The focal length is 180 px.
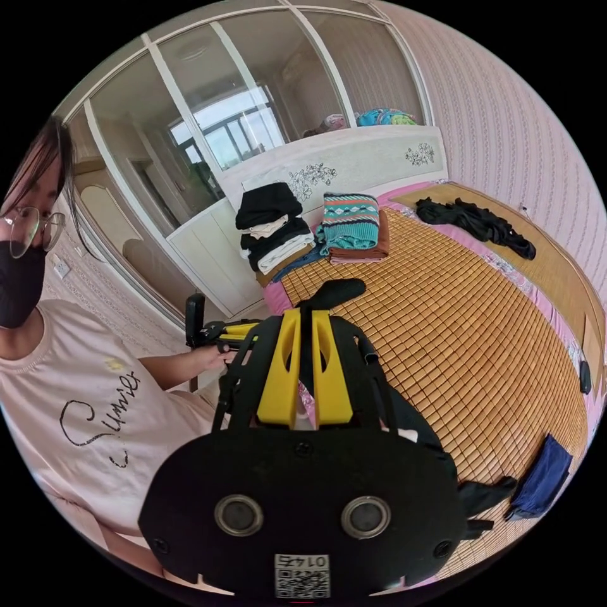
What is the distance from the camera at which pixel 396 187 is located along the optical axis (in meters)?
1.034

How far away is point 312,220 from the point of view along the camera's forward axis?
1.059 metres

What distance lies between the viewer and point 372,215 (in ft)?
2.155

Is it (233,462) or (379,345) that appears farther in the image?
(379,345)

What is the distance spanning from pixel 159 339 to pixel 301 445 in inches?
68.79

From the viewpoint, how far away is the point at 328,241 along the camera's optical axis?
0.707 m

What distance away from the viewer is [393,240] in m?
0.766

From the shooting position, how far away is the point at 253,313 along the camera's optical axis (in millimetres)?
1621

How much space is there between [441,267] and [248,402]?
0.808 m

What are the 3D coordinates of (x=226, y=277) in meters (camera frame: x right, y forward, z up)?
(-0.613, 1.311, 0.248)

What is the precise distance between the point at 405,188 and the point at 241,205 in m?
1.184

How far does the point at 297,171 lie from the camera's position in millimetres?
839

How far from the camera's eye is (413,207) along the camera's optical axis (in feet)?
2.919

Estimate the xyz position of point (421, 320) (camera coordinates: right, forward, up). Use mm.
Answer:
(380, 504, -37)

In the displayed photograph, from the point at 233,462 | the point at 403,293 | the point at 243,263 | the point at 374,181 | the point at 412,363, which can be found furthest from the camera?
the point at 243,263

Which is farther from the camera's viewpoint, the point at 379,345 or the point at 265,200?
the point at 265,200

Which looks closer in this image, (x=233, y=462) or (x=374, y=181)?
(x=233, y=462)

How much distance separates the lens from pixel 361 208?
0.684m

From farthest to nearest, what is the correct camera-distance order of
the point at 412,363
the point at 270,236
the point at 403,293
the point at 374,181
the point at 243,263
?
1. the point at 243,263
2. the point at 374,181
3. the point at 270,236
4. the point at 403,293
5. the point at 412,363

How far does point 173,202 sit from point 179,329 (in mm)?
1212

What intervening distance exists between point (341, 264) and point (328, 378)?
29.89 inches

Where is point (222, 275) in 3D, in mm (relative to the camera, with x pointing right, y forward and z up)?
(-636, 1287, 260)

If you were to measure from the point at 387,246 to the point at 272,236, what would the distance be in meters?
0.503
